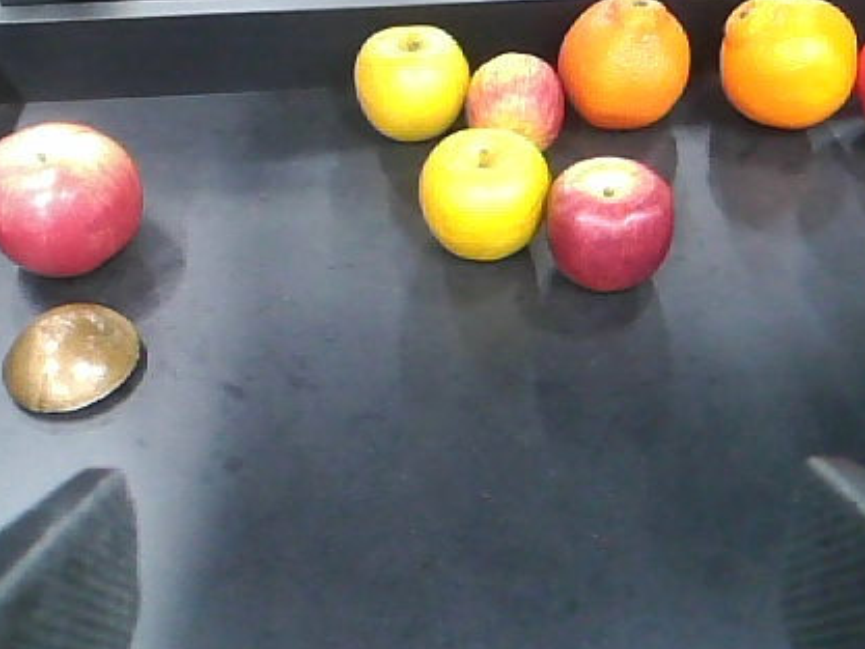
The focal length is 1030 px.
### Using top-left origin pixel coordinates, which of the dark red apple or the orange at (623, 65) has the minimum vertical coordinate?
The orange.

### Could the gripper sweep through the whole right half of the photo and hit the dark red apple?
Yes.

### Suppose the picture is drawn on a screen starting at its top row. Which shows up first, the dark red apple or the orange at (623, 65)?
The orange.

